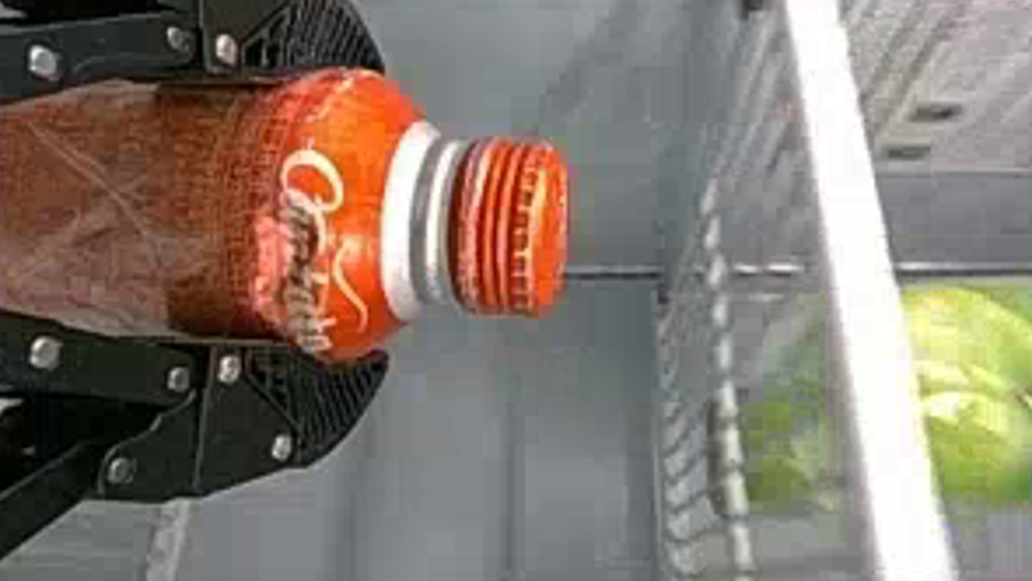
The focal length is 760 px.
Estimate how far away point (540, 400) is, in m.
0.486
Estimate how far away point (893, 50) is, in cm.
29.7
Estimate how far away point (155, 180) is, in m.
0.142
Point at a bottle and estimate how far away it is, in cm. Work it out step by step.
Position in the image: (250, 211)
Endpoints: (278, 85), (278, 337)
Size in the image = 337 - 85 = 252 px
Physical size ≈ 4.7 cm
Depth = focal length * physical size / size in the image = 760 * 4.7 / 252 = 14.2 cm
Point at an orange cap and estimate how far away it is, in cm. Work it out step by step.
Position in the image: (509, 232)
Endpoints: (510, 141), (510, 313)
Size in the image = 313 - 141 = 172 px
Physical size ≈ 3.6 cm
Depth = focal length * physical size / size in the image = 760 * 3.6 / 172 = 15.9 cm
